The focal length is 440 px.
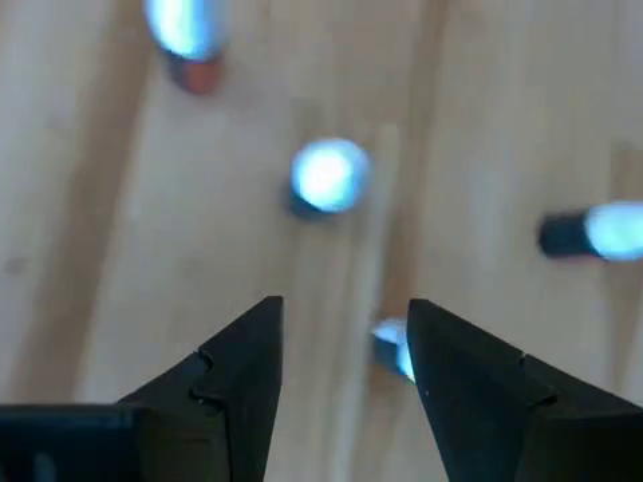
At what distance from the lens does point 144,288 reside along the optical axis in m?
0.135

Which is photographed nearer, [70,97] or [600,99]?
[70,97]

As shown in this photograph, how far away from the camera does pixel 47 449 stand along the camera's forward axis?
1.35 inches

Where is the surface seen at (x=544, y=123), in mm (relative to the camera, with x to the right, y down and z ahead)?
(91, -48, 179)

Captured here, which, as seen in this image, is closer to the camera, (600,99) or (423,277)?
(423,277)

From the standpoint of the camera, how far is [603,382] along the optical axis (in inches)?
6.89

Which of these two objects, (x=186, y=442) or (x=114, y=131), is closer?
(x=186, y=442)

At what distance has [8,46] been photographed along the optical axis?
0.130 meters

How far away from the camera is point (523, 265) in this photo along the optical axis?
170mm

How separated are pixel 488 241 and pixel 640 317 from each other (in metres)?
0.079

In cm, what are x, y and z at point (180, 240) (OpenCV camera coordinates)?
(-4.5, 0.0, 13.9)

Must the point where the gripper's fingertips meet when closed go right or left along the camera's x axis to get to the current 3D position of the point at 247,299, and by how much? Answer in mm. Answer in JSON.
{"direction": "left", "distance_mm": 33}

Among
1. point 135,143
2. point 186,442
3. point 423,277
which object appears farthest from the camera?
point 423,277

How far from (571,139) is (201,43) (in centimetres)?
15.1

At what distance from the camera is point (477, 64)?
173 millimetres

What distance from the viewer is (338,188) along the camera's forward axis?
0.368 ft

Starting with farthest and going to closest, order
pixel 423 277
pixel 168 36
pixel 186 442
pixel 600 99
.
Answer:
1. pixel 600 99
2. pixel 423 277
3. pixel 168 36
4. pixel 186 442

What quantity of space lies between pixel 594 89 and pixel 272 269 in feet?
0.519

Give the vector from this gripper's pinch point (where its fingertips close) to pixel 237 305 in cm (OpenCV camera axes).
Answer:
(-3.6, 0.1, 3.2)

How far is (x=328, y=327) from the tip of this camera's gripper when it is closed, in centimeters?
4.0

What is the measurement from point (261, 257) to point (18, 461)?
111 millimetres

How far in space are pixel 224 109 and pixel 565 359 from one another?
6.31 inches

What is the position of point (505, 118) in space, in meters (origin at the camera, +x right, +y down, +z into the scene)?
(0.073, -0.049, 0.174)

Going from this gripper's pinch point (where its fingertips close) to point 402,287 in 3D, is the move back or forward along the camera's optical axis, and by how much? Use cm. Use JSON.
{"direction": "forward", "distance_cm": 4.7}

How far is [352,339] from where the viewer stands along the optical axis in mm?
150

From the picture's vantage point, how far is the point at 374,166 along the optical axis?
0.518 ft

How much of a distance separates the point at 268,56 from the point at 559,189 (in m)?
0.126
